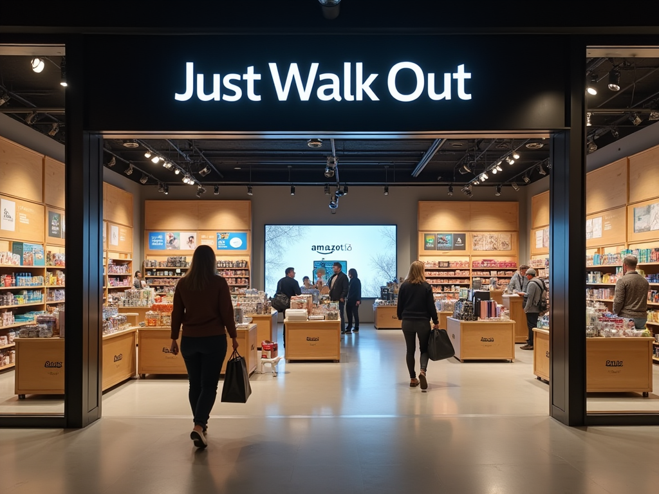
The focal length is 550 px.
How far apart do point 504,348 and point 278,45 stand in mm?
6028

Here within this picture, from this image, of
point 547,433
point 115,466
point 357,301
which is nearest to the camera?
point 115,466

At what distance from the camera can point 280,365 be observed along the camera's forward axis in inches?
332

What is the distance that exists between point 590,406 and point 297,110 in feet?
14.0

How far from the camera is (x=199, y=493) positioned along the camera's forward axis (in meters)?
3.27

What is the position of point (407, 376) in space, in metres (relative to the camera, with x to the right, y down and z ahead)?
(1.06, 1.75, 7.43)

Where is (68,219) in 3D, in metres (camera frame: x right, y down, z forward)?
(-2.30, -0.24, 4.85)

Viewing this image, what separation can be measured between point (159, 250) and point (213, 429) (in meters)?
11.4

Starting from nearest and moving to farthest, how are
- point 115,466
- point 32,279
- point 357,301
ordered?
1. point 115,466
2. point 32,279
3. point 357,301

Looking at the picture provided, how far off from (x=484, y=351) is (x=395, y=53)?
5.38 m

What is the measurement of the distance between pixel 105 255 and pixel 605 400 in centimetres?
1050

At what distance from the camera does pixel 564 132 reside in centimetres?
505

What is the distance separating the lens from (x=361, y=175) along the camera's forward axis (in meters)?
15.7

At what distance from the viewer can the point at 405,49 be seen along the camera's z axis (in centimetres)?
501

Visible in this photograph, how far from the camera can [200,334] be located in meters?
4.18

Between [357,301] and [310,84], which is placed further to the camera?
[357,301]

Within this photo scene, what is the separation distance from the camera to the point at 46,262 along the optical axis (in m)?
9.23

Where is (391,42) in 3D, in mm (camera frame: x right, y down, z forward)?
(566, -1863, 5012)

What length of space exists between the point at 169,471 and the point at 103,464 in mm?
518

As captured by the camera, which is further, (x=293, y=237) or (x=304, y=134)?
(x=293, y=237)

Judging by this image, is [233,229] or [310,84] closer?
[310,84]

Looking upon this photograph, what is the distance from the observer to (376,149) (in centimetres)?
1317

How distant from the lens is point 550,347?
5.26 metres
